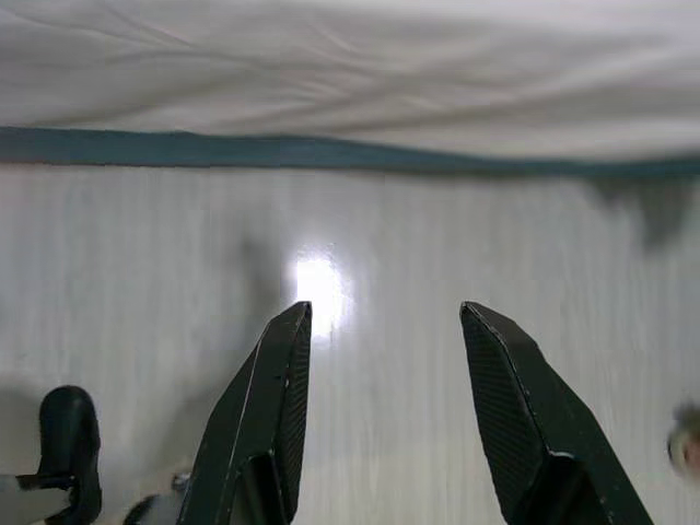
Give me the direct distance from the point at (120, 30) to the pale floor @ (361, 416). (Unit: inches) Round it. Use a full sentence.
The pale floor @ (361, 416) lies at a distance from the point at (120, 30) of about 22 in.
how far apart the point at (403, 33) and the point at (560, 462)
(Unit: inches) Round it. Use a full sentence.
The distance separating the point at (403, 33) and the point at (560, 462) is roughly 11 in.
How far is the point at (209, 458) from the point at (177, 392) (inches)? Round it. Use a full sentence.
The vector from the point at (209, 458) to the point at (177, 392) has a length of 24 in.
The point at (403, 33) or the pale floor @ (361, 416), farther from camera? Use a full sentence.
For the point at (403, 33) versus the pale floor @ (361, 416), the deeper object is the pale floor @ (361, 416).
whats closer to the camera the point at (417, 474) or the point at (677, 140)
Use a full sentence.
Looking at the point at (417, 474) and the point at (677, 140), the camera sits closer to the point at (677, 140).
